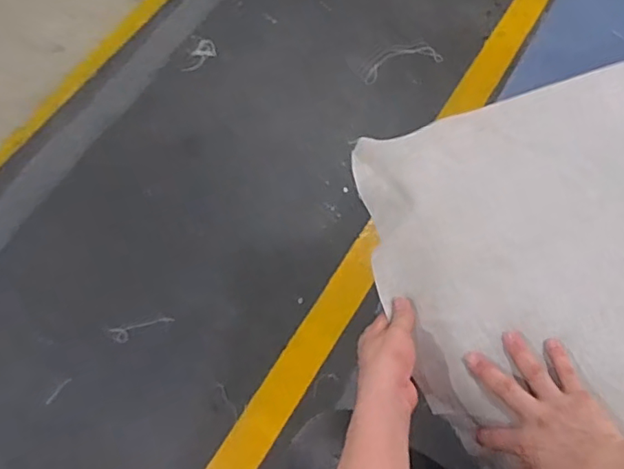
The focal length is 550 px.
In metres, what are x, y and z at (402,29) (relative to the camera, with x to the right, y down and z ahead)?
(0.325, -0.710, 1.886)

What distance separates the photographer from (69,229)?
5.672ft

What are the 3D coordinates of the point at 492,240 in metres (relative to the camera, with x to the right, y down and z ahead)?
(0.209, 0.006, 0.600)

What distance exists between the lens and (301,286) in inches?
69.78

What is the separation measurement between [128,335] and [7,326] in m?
0.30

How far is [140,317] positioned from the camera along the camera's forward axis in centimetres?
165.5

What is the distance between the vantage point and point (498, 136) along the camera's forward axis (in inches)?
25.61

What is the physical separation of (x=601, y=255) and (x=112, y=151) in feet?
5.27

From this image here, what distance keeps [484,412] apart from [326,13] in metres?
1.75

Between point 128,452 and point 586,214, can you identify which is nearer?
point 586,214

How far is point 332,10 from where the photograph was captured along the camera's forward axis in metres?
2.01

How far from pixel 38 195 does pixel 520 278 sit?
1695mm

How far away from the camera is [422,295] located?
0.61 m

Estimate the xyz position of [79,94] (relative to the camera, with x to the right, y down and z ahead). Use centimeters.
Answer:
(-74.3, -46.7, 205.1)

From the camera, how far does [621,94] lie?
2.044 ft

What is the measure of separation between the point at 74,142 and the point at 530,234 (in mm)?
1721

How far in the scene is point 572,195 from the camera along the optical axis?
58.9cm

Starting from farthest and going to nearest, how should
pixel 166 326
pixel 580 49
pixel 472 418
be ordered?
pixel 166 326
pixel 580 49
pixel 472 418

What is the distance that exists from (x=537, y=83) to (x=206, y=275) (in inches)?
45.66

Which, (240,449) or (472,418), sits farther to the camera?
(240,449)

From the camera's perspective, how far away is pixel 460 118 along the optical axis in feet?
2.26

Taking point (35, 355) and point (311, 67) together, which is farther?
point (311, 67)

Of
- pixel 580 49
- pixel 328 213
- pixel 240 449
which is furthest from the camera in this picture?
pixel 328 213
